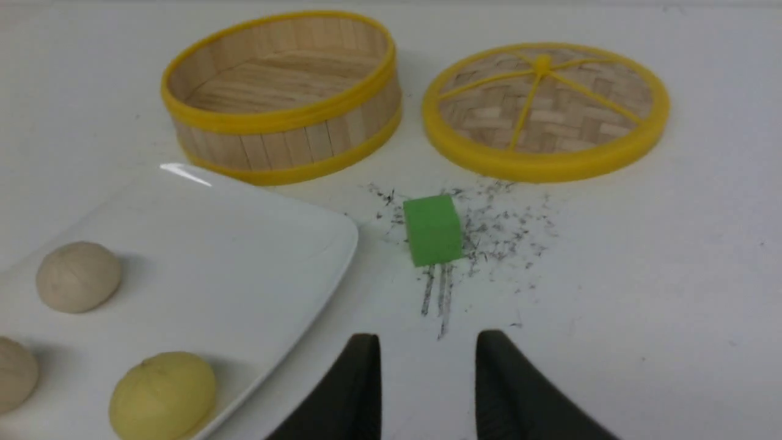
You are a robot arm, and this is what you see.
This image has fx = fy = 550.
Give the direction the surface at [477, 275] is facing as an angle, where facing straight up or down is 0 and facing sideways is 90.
0°

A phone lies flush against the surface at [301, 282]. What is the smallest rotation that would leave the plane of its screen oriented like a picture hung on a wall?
83°

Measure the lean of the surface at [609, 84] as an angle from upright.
76°

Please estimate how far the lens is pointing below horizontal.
41°

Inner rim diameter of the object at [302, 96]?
21 centimetres

